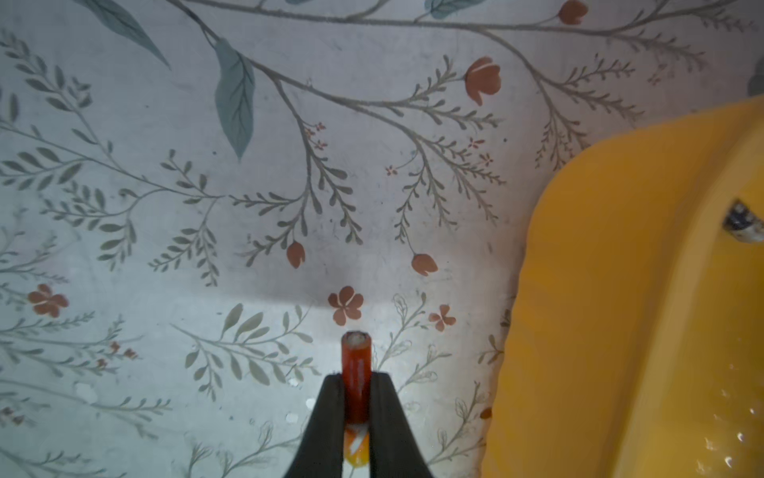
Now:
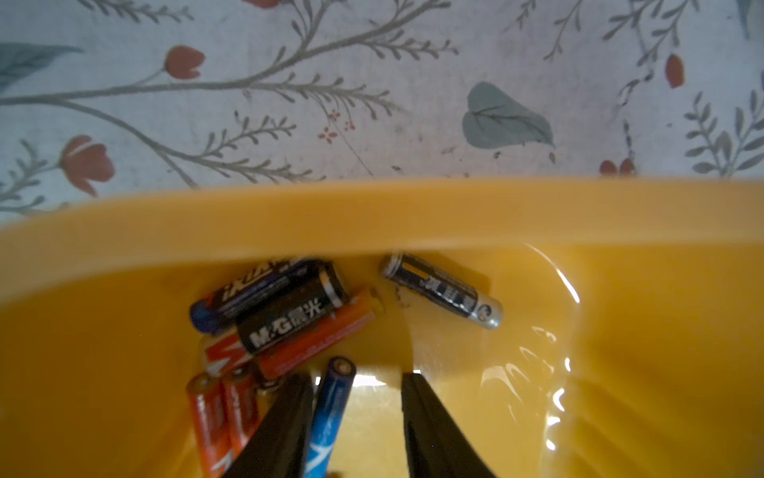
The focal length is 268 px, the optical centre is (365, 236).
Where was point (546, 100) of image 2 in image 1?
out of view
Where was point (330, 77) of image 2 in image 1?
[668, 36]
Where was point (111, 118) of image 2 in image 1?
[510, 46]
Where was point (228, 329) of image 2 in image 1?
moved
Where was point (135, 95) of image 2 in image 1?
[529, 31]
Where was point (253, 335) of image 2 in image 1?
moved
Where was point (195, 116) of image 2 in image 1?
[566, 54]
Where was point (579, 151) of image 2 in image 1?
out of view
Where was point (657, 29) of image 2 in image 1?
out of view
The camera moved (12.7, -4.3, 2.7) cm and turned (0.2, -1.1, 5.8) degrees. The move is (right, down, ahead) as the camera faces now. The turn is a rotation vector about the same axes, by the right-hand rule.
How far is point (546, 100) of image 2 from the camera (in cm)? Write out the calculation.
Same point in image 1: out of view, so can't triangulate
Depth: about 8.3 cm
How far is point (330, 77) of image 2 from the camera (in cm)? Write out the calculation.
Same point in image 1: (668, 36)
Lens distortion: small, but non-square pixels can throw off triangulation
Depth: about 8.0 cm
